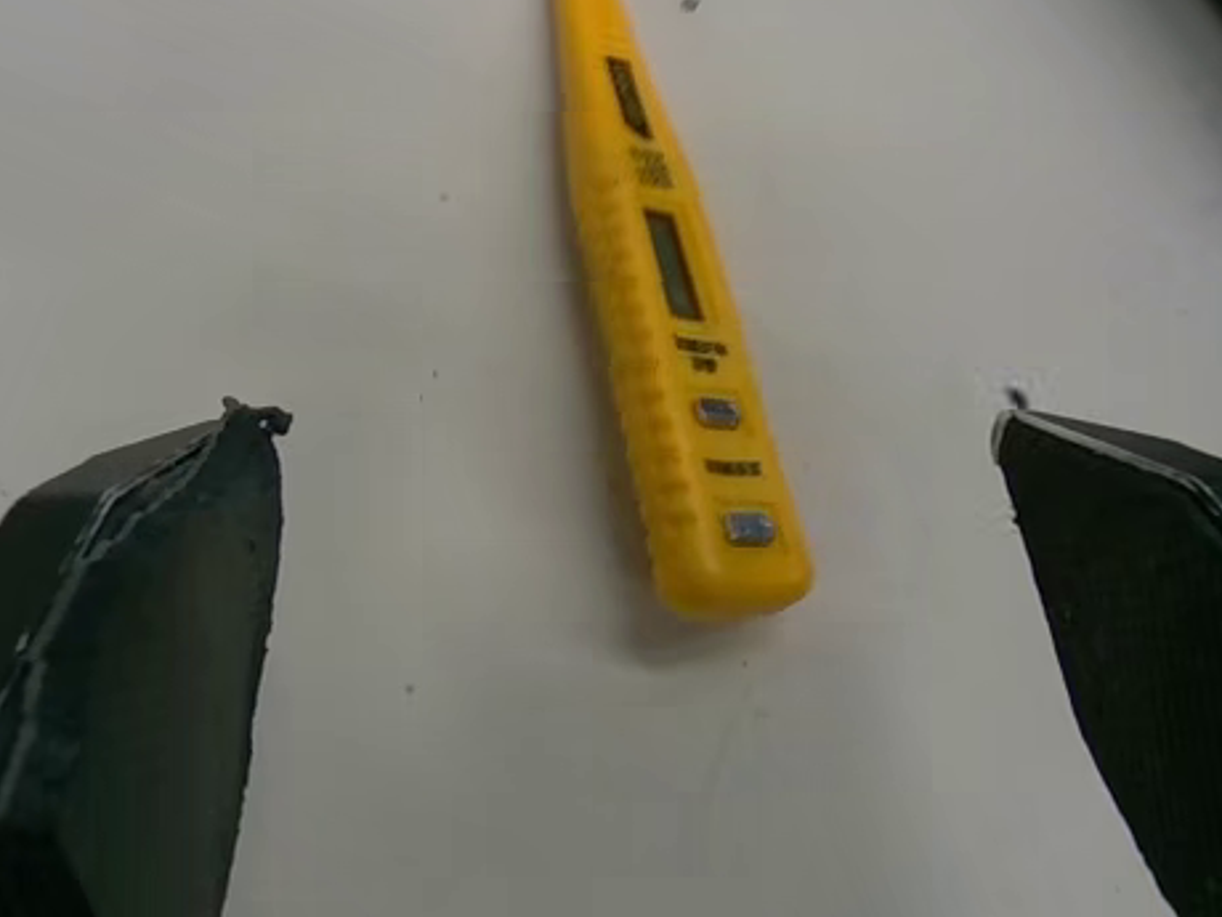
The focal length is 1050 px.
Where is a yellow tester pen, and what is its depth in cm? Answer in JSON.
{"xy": [731, 556], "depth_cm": 12.4}
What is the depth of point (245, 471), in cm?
9.0
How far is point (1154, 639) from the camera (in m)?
0.07
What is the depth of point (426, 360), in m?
0.14
